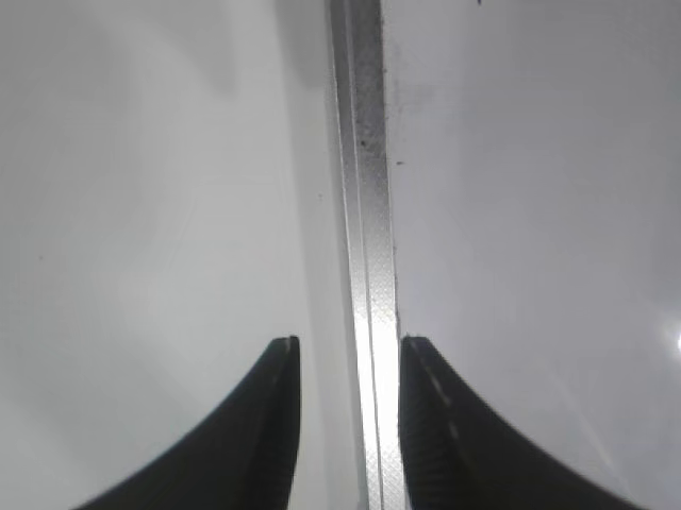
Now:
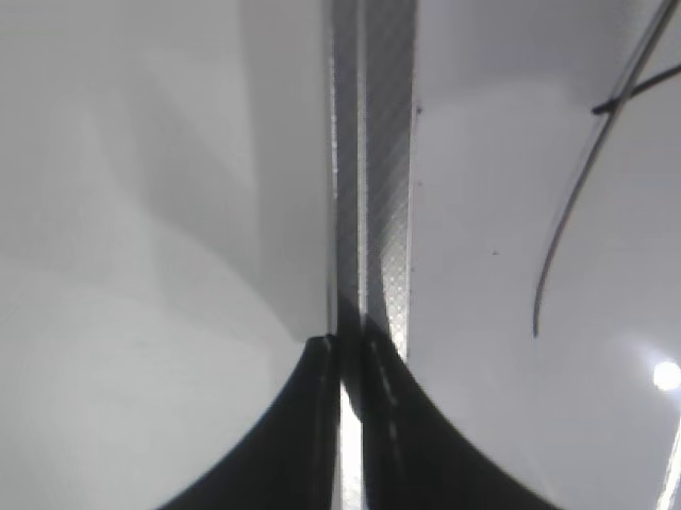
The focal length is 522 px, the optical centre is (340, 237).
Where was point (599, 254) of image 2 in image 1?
out of view
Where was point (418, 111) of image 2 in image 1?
out of view
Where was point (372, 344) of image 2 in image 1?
on the gripper
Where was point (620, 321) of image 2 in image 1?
out of view
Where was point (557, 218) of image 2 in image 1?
out of view
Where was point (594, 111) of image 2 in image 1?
out of view
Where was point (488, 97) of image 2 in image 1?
out of view
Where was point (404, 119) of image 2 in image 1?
out of view
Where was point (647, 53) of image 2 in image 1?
out of view
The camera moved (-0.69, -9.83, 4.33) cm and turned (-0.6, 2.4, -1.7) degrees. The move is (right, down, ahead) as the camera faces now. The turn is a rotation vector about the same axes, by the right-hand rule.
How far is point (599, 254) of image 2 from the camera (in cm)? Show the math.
In image 1: out of view, so can't triangulate
Depth by eye ≈ 12.1 cm
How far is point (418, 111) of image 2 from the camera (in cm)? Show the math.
In image 1: out of view, so can't triangulate
Depth by eye ≈ 10.4 cm
